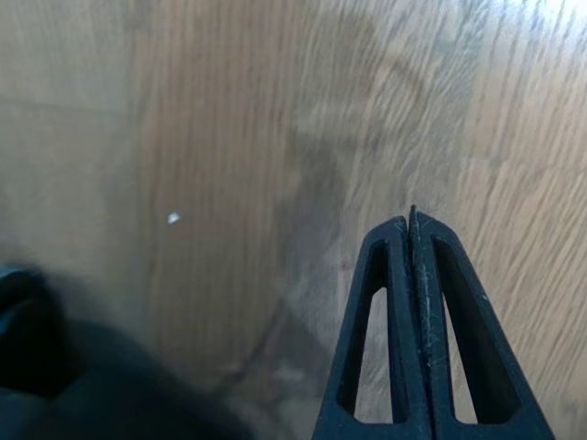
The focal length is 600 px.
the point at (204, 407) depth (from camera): 58cm
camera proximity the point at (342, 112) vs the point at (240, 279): the point at (342, 112)
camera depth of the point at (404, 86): 43cm
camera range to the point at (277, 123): 46cm
